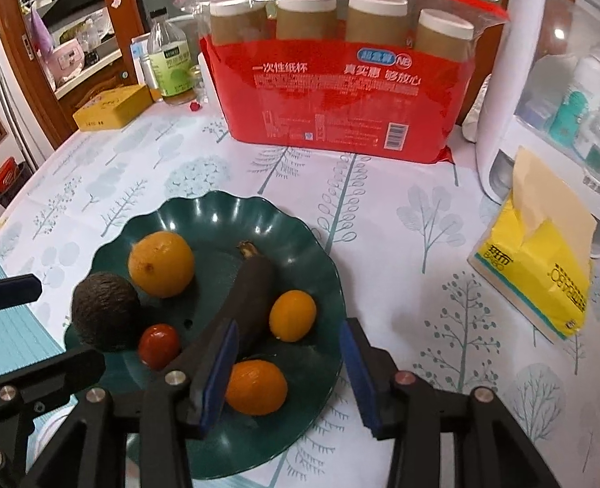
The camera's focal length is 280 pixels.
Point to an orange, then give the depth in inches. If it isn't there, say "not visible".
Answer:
(161, 264), 7.3 inches
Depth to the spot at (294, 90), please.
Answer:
I'd estimate 10.1 inches.
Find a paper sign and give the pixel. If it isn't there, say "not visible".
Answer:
not visible
